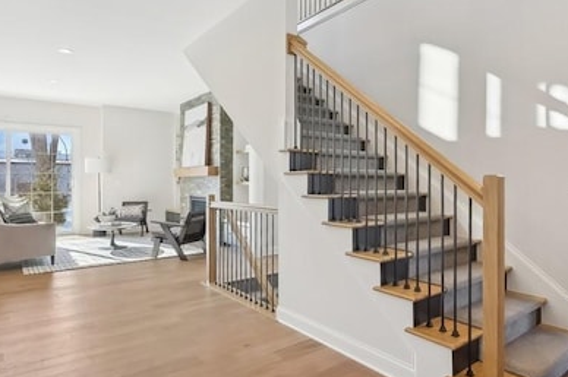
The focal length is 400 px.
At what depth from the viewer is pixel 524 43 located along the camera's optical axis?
8.88ft

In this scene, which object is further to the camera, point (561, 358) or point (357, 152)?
point (357, 152)

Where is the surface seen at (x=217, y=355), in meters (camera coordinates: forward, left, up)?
(2.81, 0.43, -1.13)

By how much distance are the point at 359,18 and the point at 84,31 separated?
2979mm

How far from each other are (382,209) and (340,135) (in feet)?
3.08

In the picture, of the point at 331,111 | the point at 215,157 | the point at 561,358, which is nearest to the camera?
the point at 561,358

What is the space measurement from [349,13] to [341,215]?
268cm

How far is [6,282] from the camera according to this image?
4.96m

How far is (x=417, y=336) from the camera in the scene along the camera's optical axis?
2.15 m

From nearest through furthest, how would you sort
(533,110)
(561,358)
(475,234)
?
(561,358), (533,110), (475,234)

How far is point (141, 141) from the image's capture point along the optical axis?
970 centimetres

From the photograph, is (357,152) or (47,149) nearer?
(357,152)

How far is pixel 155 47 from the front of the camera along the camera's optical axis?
5.07 m

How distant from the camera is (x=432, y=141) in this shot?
341 cm

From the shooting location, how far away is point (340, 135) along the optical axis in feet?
12.3

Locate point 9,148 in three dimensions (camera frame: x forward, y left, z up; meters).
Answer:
(8.60, 5.29, 0.80)

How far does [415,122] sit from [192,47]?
9.02 ft

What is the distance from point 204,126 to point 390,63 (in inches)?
190

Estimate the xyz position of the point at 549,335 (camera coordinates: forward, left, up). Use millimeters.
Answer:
(2433, -1731, -957)

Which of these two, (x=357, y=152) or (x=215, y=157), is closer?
(x=357, y=152)

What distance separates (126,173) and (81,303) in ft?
19.2

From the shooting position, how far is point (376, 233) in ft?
8.67

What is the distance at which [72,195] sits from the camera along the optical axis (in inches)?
359
